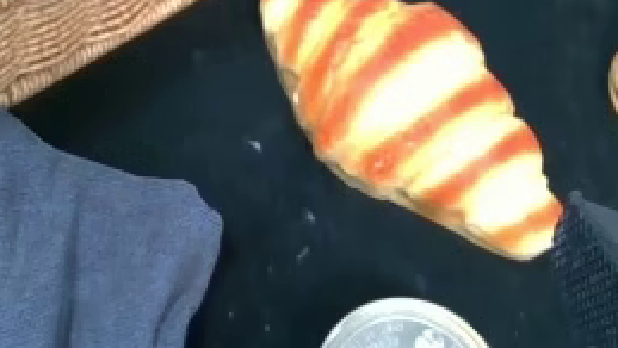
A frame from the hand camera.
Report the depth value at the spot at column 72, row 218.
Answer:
26.9 centimetres
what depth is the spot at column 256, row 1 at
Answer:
35.5 centimetres
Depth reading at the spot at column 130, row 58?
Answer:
32.4 centimetres
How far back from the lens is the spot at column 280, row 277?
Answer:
29.7 centimetres
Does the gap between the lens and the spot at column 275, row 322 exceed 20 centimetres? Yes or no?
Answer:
Yes
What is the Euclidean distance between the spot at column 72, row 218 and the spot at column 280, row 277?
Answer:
8.2 centimetres
